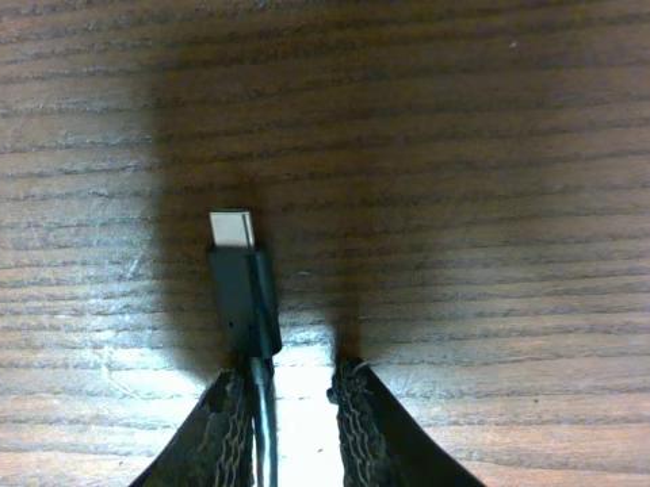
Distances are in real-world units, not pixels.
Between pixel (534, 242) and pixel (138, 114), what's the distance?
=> Straight-line distance, pixel (534, 242) to pixel (138, 114): 79 mm.
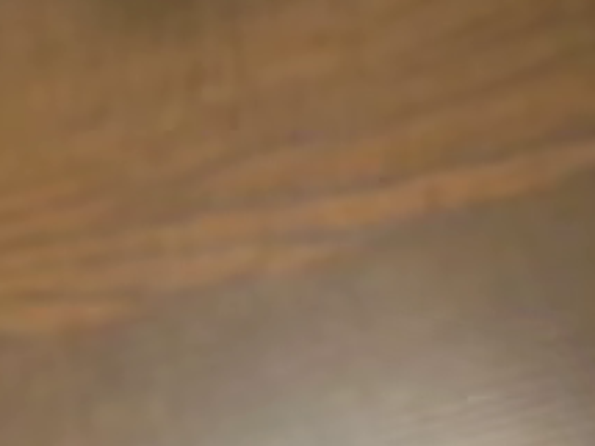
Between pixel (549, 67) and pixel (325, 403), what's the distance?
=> Straight-line distance, pixel (549, 67) to pixel (325, 403): 175 mm.
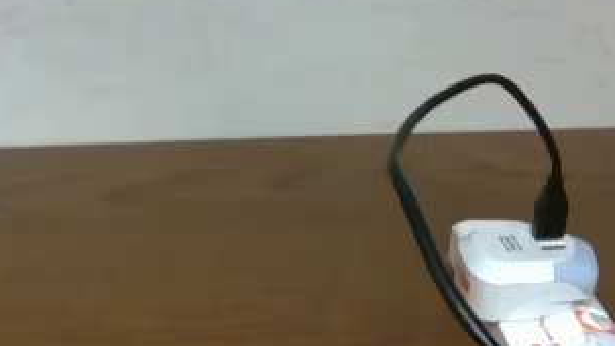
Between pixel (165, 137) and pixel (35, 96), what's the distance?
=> Straight-line distance, pixel (165, 137) to pixel (35, 96): 119 mm.
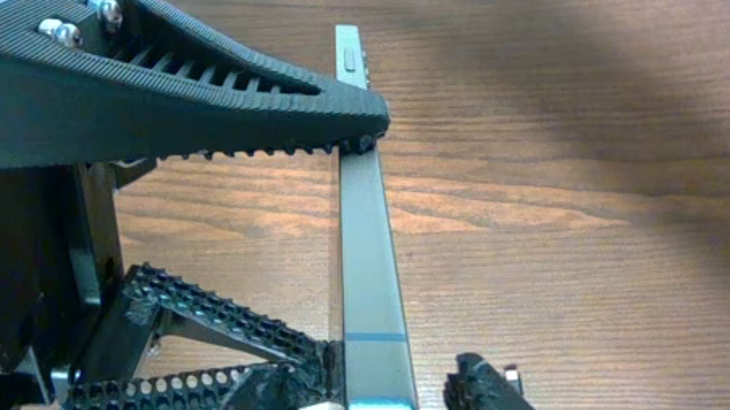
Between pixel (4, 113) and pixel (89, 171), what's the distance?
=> Straight-line distance, pixel (4, 113) to pixel (89, 171): 64 mm.
